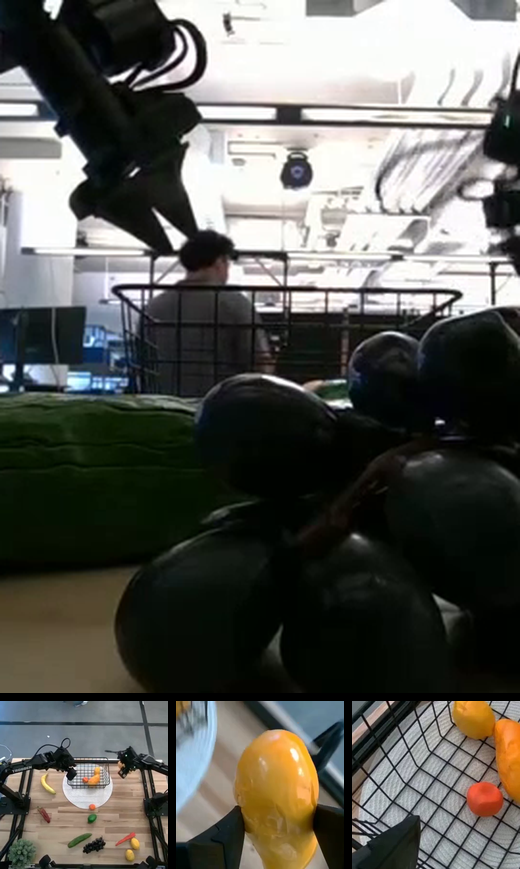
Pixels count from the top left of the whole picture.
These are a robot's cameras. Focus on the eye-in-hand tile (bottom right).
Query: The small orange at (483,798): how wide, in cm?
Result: roughly 4.3 cm
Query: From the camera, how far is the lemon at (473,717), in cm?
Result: roughly 29.8 cm
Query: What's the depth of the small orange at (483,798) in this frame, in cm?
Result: roughly 26.4 cm
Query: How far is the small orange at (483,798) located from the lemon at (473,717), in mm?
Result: roughly 111 mm
